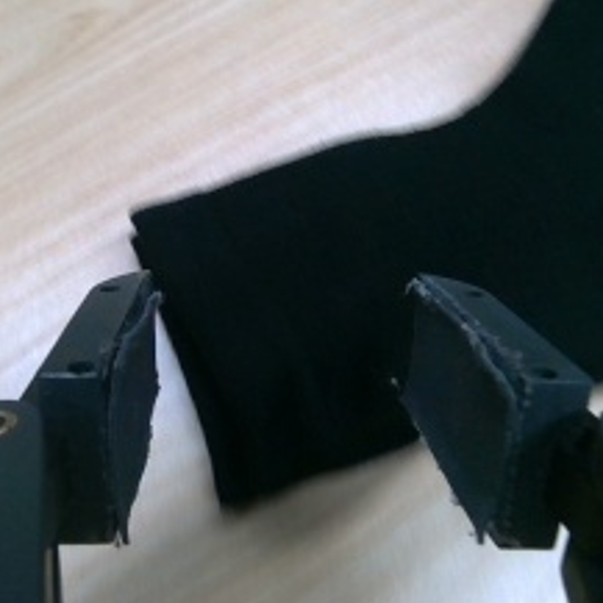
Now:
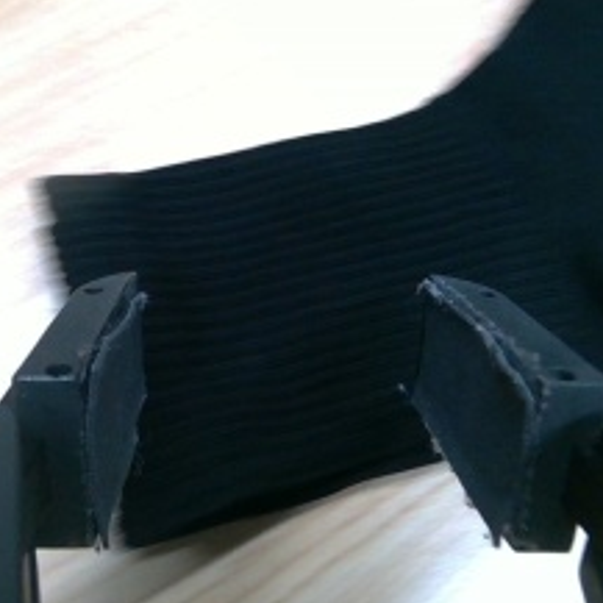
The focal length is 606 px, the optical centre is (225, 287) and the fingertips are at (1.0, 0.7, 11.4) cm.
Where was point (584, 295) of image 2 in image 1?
out of view
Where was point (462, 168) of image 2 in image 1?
[500, 167]
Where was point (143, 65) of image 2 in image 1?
[208, 85]
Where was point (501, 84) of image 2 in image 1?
[531, 93]
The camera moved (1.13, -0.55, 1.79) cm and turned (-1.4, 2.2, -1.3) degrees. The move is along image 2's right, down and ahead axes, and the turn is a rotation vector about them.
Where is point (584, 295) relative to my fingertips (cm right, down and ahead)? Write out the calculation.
Match in image 1: out of view, so can't triangulate
Depth by eye ≈ 12.9 cm
Right of the camera = (x - centre x) × depth / focal length = (584 - 225) × 12.9 / 606 = 7.6 cm
Down from the camera = (y - centre y) × depth / focal length = (295 - 287) × 12.9 / 606 = 0.2 cm
From the fingertips = (right, down, depth) - fingertips = (7.6, 0.2, 12.9) - (1.0, 0.7, 11.4) = (6.6, -0.5, 1.5) cm
If I closed now, would that point be between the fingertips? no
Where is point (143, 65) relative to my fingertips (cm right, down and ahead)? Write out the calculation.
Match in image 1: (208, 85)
Lens distortion: small
Without the rotation = (208, 85) rotated by (1.4, -2.2, 1.3) degrees = (189, 67)
Disparity in x = 189 - 143 = 46 px
Pixels from centre = 189 - 225 = -36 px
Depth = (focal length × move right - pixels from centre × move ahead) / disparity = (606 × 1.13 - (-36) × 1.79) / 46 = (684.78 - (-64.44)) / 46 = 749.22 / 46 = 16.3 cm
Right of the camera = (x - centre x) × depth / focal length = (143 - 225) × 16.3 / 606 = -2.2 cm
Down from the camera = (y - centre y) × depth / focal length = (65 - 287) × 16.3 / 606 = -6.0 cm
From the fingertips = (right, down, depth) - fingertips = (-2.2, -6.0, 16.3) - (1.0, 0.7, 11.4) = (-3.2, -6.7, 4.9) cm
If I closed now, would that point be between the fingertips? no
